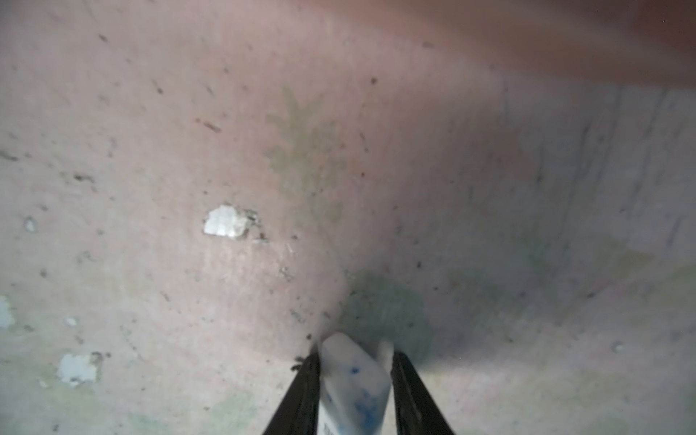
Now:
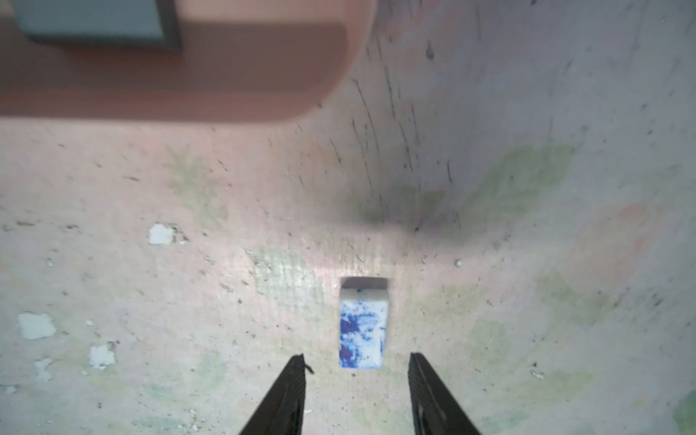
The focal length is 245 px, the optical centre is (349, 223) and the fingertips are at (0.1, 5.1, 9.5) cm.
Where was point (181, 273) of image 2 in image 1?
[237, 284]
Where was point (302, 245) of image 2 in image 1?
[429, 283]
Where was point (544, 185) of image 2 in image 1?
out of view
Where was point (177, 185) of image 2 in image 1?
[280, 154]
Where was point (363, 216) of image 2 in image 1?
[532, 263]
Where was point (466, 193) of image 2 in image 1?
[678, 265]
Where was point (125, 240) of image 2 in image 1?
[166, 217]
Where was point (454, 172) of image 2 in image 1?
[680, 233]
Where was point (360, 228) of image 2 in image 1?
[519, 277]
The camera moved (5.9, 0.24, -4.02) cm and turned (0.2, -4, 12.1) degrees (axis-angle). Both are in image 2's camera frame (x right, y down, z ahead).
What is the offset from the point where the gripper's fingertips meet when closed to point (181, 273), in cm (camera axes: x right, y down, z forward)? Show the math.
Same point in image 1: (237, 284)
Lens distortion: small
With the camera's turn undone = (237, 284) rotated by (-0.2, 4, -12.1) degrees = (272, 303)
Disparity in x = 272 - 181 = 91 px
Pixels from centre = 272 - 349 = -77 px
Depth = (focal length * move right - pixels from centre * move ahead) / disparity = (245 * 5.9 - (-77) * (-4.02)) / 91 = (1445.5 - 309.54) / 91 = 1135.96 / 91 = 12.5 cm
Right of the camera ≈ -8.7 cm
Down from the camera ≈ 2.4 cm
From the fingertips = (right, down, depth) - fingertips = (-8.7, 2.4, 12.5) - (0.1, 5.1, 9.5) = (-8.8, -2.7, 3.0) cm
Would closing now pinch that exact spot? no
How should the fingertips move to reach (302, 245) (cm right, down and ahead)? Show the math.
Same point in image 1: (429, 283)
Lens distortion: small
With the camera's turn undone = (429, 283) rotated by (-0.2, 4, -12.1) degrees = (460, 265)
Disparity in x = 460 - 302 = 158 px
Pixels from centre = 460 - 349 = 111 px
Depth = (focal length * move right - pixels from centre * move ahead) / disparity = (245 * 5.9 - 111 * (-4.02)) / 158 = (1445.5 - (-446.22)) / 158 = 1891.72 / 158 = 12.0 cm
Right of the camera = (x - centre x) * depth / focal length = (302 - 349) * 12.0 / 245 = -2.3 cm
Down from the camera = (y - centre y) * depth / focal length = (245 - 223) * 12.0 / 245 = 1.1 cm
From the fingertips = (right, down, depth) - fingertips = (-2.3, 1.1, 12.0) - (0.1, 5.1, 9.5) = (-2.4, -4.0, 2.5) cm
Would closing now pinch that exact spot? no
